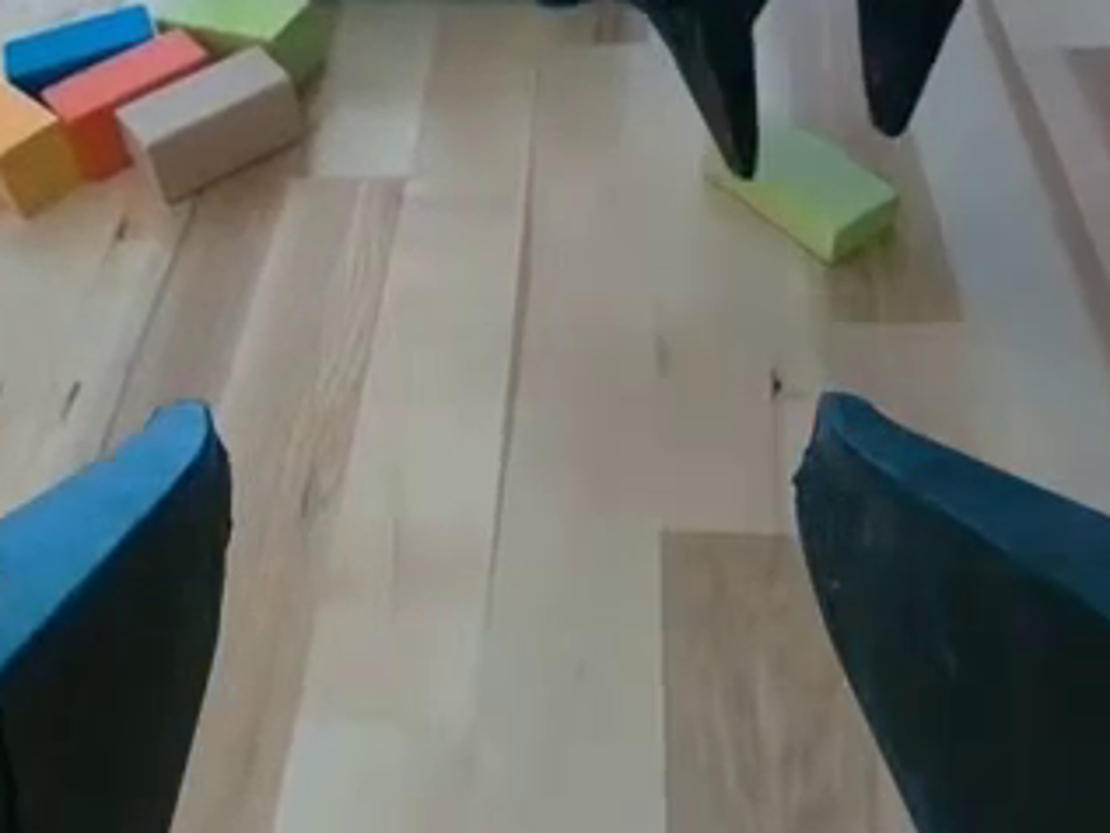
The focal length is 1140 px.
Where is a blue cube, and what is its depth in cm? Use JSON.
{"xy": [57, 54], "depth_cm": 45.6}
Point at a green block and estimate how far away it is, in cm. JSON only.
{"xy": [821, 197], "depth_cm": 36.7}
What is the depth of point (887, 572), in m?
0.089
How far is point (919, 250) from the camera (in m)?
0.361
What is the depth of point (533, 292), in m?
0.369
